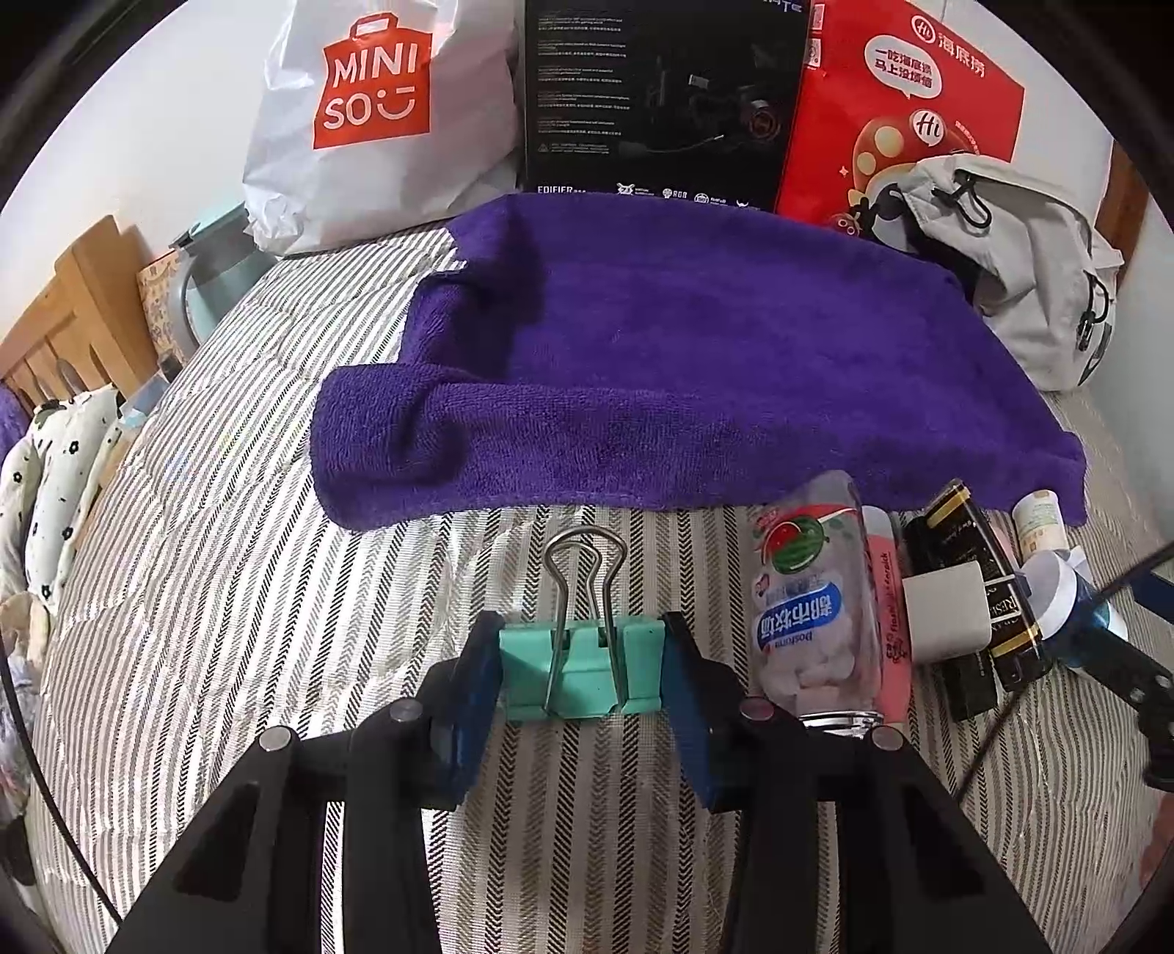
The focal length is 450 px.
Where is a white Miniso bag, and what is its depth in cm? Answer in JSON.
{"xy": [417, 137], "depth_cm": 21.1}
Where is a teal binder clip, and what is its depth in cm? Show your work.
Position in the image: (596, 667)
Opposite edges: (505, 625), (657, 619)
Size in pixels = √((657 - 505)² + (625 - 619)²) = 152 px
True size ≈ 3.8 cm
Distance from the camera = focal length · true size / size in pixels = 450 · 3.8 / 152 = 11.2 cm
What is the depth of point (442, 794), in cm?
6.1
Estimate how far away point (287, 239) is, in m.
0.262
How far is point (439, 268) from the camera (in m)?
0.254
